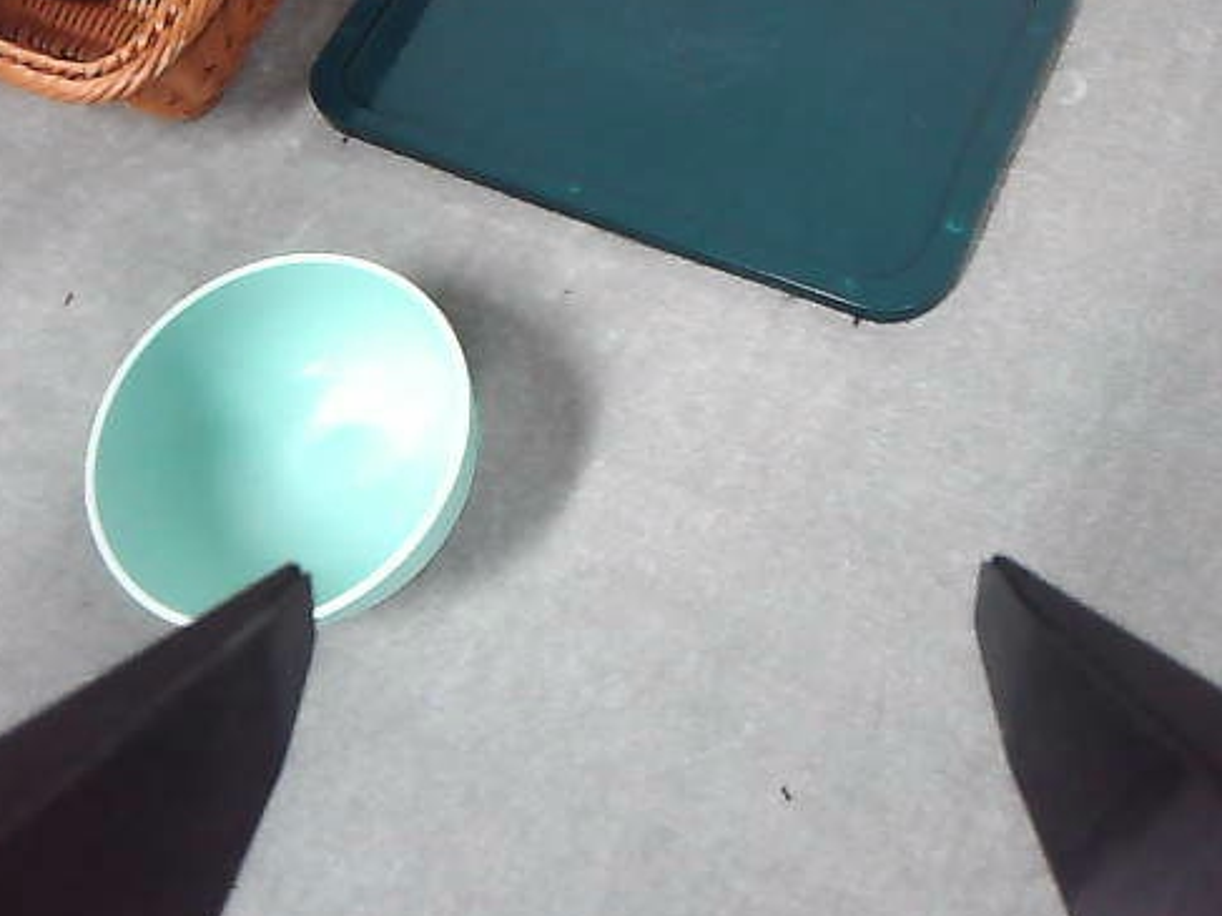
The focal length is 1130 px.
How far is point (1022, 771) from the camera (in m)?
0.111
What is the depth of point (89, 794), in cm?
8.2
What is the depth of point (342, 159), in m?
0.450
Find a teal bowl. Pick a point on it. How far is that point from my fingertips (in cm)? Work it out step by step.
Where the fingertips would meet: at (653, 596), depth ≈ 12.3 cm
Teal bowl: at (287, 432), depth ≈ 39.9 cm
Ahead = object depth − fingertip depth = 39.9 − 12.3 = 27.6 cm
Right of the fingertips ≈ -12.7 cm
Down from the fingertips ≈ 0.8 cm
Total distance = √(ahead² + right² + down²) = √(27.6² + (-12.7)² + 0.8²) = 30.4 cm
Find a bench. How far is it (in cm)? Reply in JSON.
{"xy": [826, 606], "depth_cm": 34.7}
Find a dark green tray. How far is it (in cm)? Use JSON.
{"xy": [701, 56], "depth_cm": 43.6}
